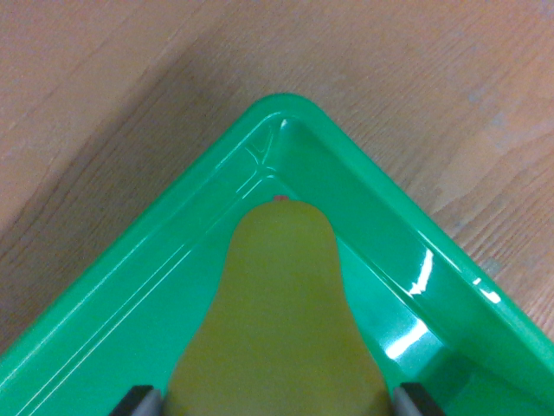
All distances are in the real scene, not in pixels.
The spot at (125, 258) and the spot at (55, 146) sit about 16 centimeters from each other.
Along the camera's viewing axis, the spot at (55, 146) is 37 centimeters out.
The distance of the spot at (141, 257) from the spot at (314, 116) is about 12 centimeters.
The z-distance from the camera to the spot at (125, 258) is 25 centimeters.
